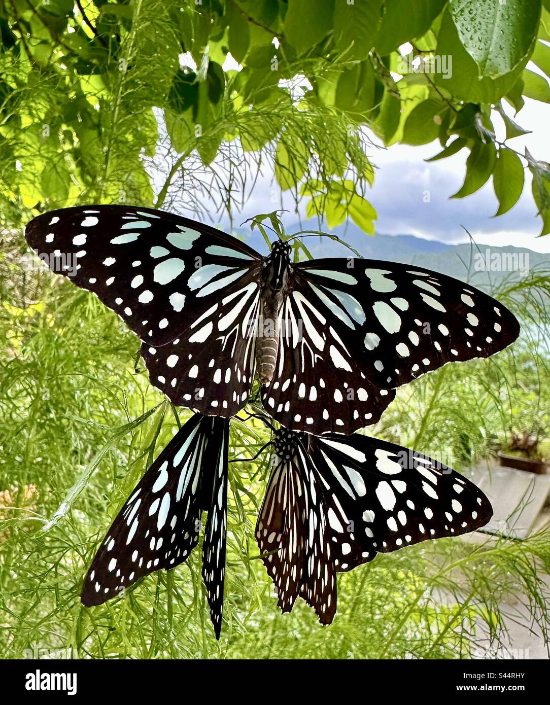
From the viewpoint of this photo, the butterfly at (269, 314) is 169 millimetres away.
In camera coordinates, the surface at (418, 118) has a depth of 232 millimetres.
Of the two, the surface at (7, 271) and the surface at (258, 306), the one nearest the camera is the surface at (258, 306).
The surface at (7, 271) and the butterfly at (269, 314) are 73 millimetres apart.
Measured from the camera, the surface at (547, 67) is 221 millimetres away.
